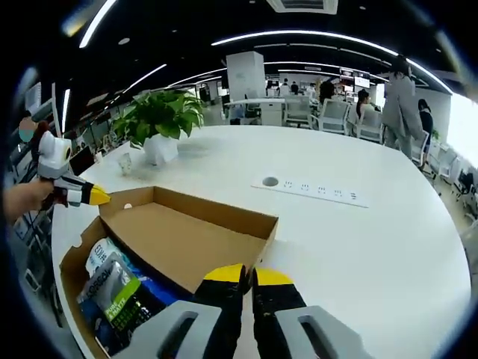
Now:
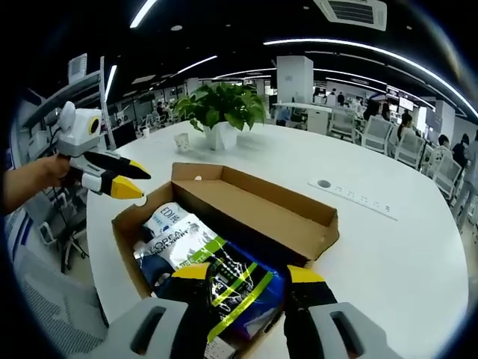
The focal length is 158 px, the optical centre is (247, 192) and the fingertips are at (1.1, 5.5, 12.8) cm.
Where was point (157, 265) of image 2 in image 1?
[92, 310]
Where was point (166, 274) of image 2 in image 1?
[98, 319]
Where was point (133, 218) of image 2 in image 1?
[75, 260]
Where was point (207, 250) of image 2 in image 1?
[126, 292]
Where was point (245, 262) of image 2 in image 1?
[159, 306]
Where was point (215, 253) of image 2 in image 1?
[134, 296]
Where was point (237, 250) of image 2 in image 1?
[152, 293]
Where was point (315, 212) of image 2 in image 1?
[253, 225]
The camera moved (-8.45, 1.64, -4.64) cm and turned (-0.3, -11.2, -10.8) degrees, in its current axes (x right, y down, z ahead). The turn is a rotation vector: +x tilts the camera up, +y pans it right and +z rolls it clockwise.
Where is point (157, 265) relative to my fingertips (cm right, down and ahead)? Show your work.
Same point in image 1: (92, 310)
Lens distortion: too large to triangulate
Depth by eye ≈ 16.2 cm
Right of the camera ≈ -11.4 cm
Down from the camera ≈ 9.3 cm
Offset = (right, down, depth) − fingertips = (-11.4, 9.3, 16.2) − (1.1, 5.5, 12.8) = (-12.5, 3.8, 3.4) cm
Between the fingers? no
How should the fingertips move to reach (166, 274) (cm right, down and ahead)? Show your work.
Same point in image 1: (98, 319)
Lens distortion: too large to triangulate
Depth by eye ≈ 15.6 cm
Right of the camera ≈ -9.8 cm
Down from the camera ≈ 9.9 cm
Offset = (right, down, depth) − fingertips = (-9.8, 9.9, 15.6) − (1.1, 5.5, 12.8) = (-10.9, 4.4, 2.8) cm
Between the fingers? no
